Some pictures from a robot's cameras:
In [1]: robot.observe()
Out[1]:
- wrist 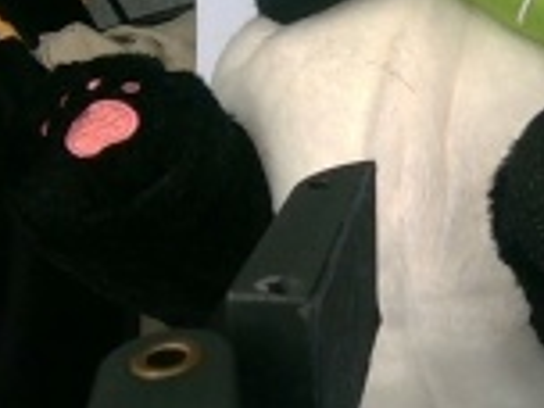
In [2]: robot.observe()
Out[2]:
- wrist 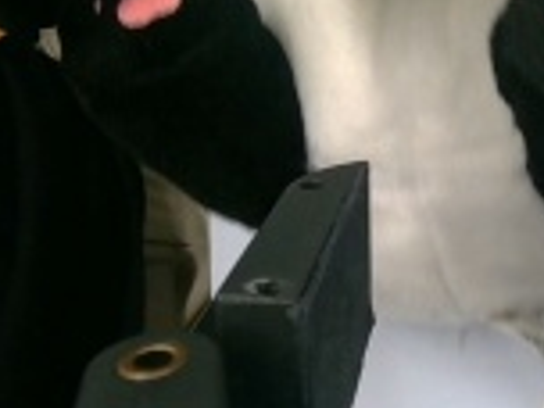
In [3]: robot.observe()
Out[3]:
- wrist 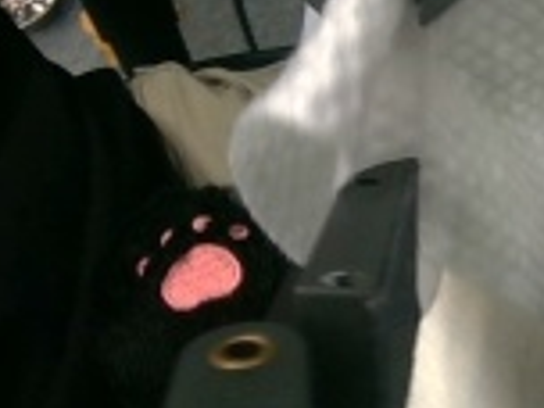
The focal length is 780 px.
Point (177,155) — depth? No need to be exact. 44 cm
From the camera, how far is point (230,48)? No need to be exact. 127 cm
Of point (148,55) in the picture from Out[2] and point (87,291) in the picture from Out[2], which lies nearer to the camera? Point (148,55) in the picture from Out[2]
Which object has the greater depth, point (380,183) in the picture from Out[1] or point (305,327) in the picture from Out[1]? Point (380,183) in the picture from Out[1]
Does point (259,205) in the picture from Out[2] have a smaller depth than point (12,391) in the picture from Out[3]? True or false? True
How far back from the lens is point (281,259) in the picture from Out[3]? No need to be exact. 14 cm
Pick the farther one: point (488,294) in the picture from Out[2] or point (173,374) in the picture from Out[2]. Point (488,294) in the picture from Out[2]
